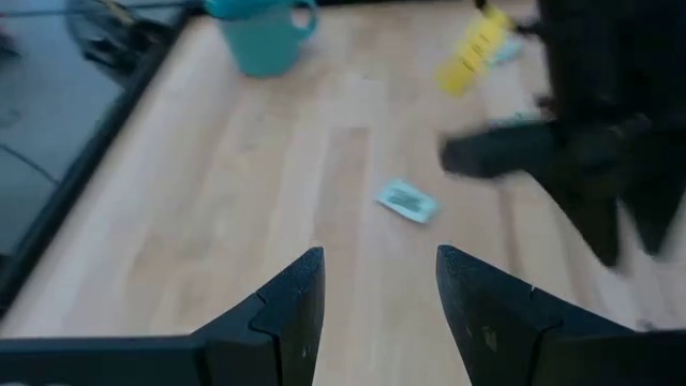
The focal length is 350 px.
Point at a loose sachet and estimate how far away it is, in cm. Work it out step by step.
Position in the image: (407, 201)
Edge pixels: (384, 187), (433, 214)
Apparent span = √((433 − 384)² + (214 − 187)²) = 56 px
True span ≈ 5.9 cm
Depth = focal length × true span / apparent span = 350 × 5.9 / 56 = 36.9 cm
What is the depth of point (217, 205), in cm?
39.3
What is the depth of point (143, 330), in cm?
32.3
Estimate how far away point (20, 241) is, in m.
0.381
